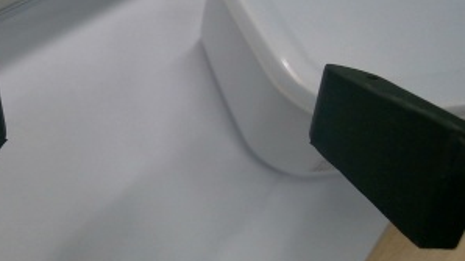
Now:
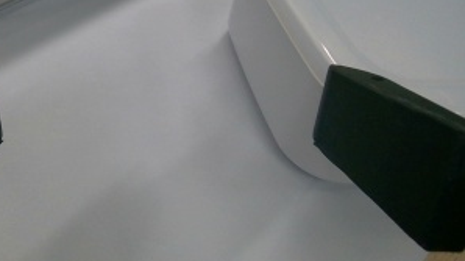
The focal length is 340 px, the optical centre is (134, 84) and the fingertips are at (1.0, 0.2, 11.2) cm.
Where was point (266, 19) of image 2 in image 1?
[232, 28]
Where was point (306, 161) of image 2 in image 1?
[274, 159]
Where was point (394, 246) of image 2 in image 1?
[355, 233]
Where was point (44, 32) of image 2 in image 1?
[26, 43]
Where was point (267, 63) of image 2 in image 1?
[235, 69]
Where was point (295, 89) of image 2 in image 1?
[261, 95]
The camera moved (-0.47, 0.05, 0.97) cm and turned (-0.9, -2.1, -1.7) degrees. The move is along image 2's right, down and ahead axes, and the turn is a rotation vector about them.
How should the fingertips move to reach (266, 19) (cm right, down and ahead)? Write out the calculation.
Match in image 1: (232, 28)
Lens distortion: small
With the camera's turn undone = (232, 28) rotated by (0.9, 2.1, 1.7) degrees = (248, 25)
Parallax in x = 248 − 266 = -18 px
Pixels from centre = 248 − 134 = 114 px
Depth = (focal length × move right − pixels from centre × move ahead) ÷ parallax = (340 × (-0.47) − 114 × 0.97) ÷ (-18) = (-159.8 − 110.58) ÷ (-18) = -270.38 ÷ (-18) = 15.0 cm
Right of the camera = (x − centre x) × depth ÷ focal length = (266 − 134) × 15.0 ÷ 340 = 5.8 cm
Down from the camera = (y − centre y) × depth ÷ focal length = (19 − 84) × 15.0 ÷ 340 = -2.9 cm
From the fingertips = (right, down, depth) − fingertips = (5.8, -2.9, 15.0) − (1.0, 0.2, 11.2) = (4.8, -3.1, 3.8) cm
Between the fingers? no
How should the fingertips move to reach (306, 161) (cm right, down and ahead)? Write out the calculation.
Match in image 1: (274, 159)
Lens distortion: small
With the camera's turn undone = (274, 159) rotated by (0.9, 2.1, 1.7) degrees = (286, 159)
Parallax in x = 286 − 306 = -20 px
Pixels from centre = 286 − 134 = 152 px
Depth = (focal length × move right − pixels from centre × move ahead) ÷ parallax = (340 × (-0.47) − 152 × 0.97) ÷ (-20) = (-159.8 − 147.44) ÷ (-20) = -307.24 ÷ (-20) = 15.4 cm
Right of the camera = (x − centre x) × depth ÷ focal length = (306 − 134) × 15.4 ÷ 340 = 7.8 cm
Down from the camera = (y − centre y) × depth ÷ focal length = (161 − 84) × 15.4 ÷ 340 = 3.5 cm
From the fingertips = (right, down, depth) − fingertips = (7.8, 3.5, 15.4) − (1.0, 0.2, 11.2) = (6.8, 3.3, 4.2) cm
Between the fingers? no
